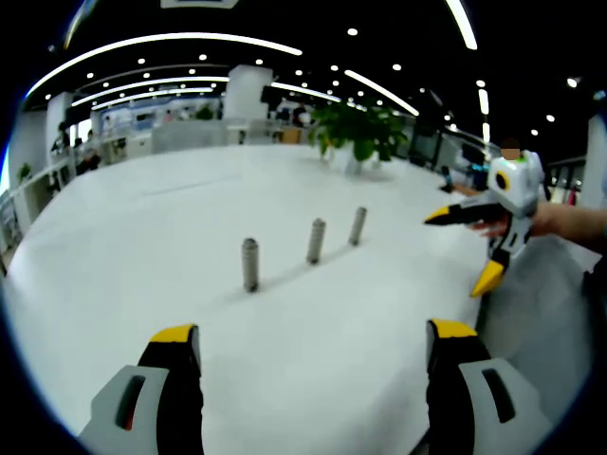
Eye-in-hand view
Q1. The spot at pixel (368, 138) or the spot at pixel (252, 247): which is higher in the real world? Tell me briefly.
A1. The one that's higher is the spot at pixel (368, 138).

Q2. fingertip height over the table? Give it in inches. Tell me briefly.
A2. To bring its tips level with the table, the hand must descend 2.0 in.

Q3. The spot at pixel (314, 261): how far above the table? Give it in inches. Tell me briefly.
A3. The spot at pixel (314, 261) is 0.0 in above the table.

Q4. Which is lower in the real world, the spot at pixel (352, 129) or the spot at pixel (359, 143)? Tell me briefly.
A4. The one that's lower is the spot at pixel (359, 143).

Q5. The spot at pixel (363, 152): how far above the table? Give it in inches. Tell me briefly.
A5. The spot at pixel (363, 152) is 3.7 in above the table.

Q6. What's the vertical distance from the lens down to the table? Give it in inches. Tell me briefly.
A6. The lens's height over the table is 6.2 in.

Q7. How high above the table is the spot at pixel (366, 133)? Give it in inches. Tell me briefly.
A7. Relative to the table, the height of the spot at pixel (366, 133) is 6.2 in.

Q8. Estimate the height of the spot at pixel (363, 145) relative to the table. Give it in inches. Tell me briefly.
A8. Relative to the table, the height of the spot at pixel (363, 145) is 4.6 in.

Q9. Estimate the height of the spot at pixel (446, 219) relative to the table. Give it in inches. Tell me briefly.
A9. Relative to the table, the height of the spot at pixel (446, 219) is 2.9 in.

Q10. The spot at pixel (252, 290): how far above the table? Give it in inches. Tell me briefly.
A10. Relative to the table, the height of the spot at pixel (252, 290) is 0.0 in.

